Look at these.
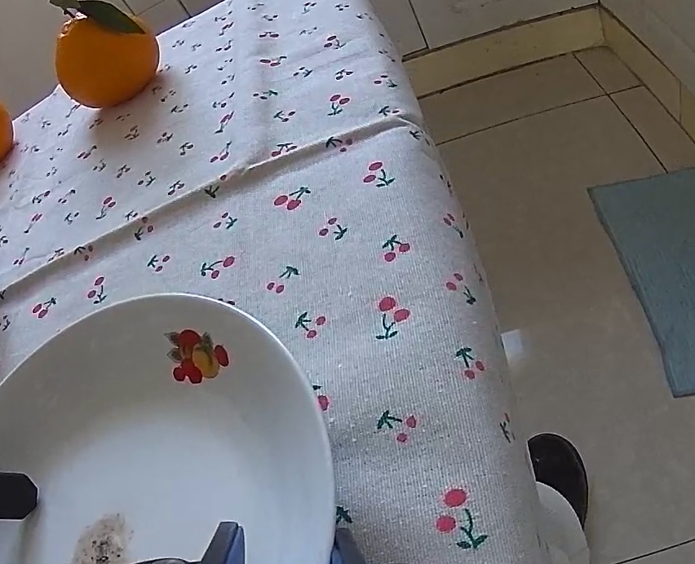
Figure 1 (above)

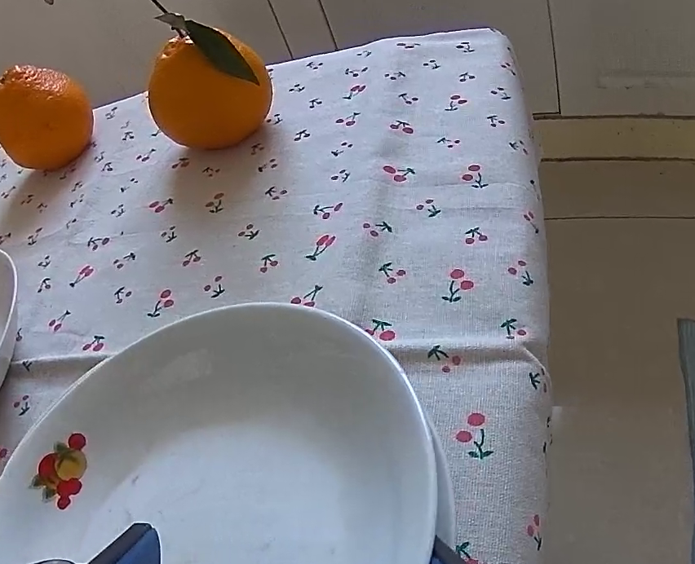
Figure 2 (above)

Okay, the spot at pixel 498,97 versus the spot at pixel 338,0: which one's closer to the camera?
The spot at pixel 498,97

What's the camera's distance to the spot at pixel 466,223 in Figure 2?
292 millimetres

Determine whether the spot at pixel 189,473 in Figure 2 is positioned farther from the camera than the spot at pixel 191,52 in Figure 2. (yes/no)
No

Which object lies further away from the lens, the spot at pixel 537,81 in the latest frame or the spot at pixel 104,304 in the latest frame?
The spot at pixel 537,81 in the latest frame

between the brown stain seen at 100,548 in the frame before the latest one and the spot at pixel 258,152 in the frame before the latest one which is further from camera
The spot at pixel 258,152 in the frame before the latest one

